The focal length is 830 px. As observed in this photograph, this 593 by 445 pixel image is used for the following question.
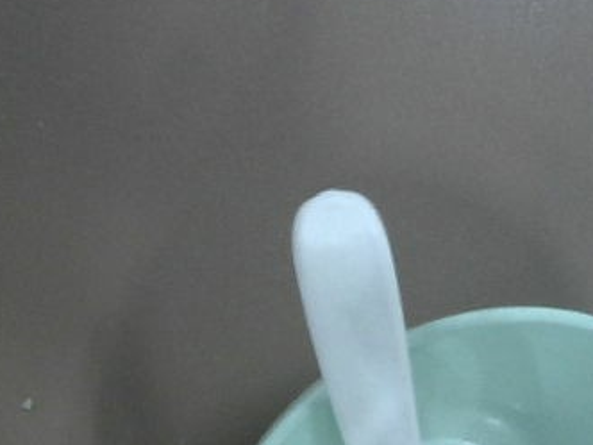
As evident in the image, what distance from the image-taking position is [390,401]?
0.189m

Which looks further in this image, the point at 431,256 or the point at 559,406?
the point at 431,256

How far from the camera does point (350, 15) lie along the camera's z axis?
0.714 ft

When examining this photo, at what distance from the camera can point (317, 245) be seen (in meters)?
0.209

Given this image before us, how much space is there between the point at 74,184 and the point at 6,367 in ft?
0.149

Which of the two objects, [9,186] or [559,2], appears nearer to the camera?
[9,186]

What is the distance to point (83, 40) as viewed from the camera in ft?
0.678

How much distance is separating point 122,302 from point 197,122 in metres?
0.048

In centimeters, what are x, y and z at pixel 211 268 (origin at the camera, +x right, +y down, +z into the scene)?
(-2.1, 1.2, 21.1)

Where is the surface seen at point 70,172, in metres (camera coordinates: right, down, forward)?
(-0.054, -0.012, 0.206)

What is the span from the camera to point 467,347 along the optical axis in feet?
0.611

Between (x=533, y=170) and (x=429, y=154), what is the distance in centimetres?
3.1

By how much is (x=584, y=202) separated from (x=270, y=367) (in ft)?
0.325

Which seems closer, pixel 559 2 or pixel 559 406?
pixel 559 406

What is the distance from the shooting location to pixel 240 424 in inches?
8.36

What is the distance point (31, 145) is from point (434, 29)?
4.19 inches

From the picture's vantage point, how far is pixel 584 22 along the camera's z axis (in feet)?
0.751

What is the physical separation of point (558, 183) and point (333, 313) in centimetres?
7.9

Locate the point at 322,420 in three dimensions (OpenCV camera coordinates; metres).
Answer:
(0.006, 0.044, 0.184)

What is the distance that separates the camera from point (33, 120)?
20.5cm

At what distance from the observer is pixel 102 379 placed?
20.7cm
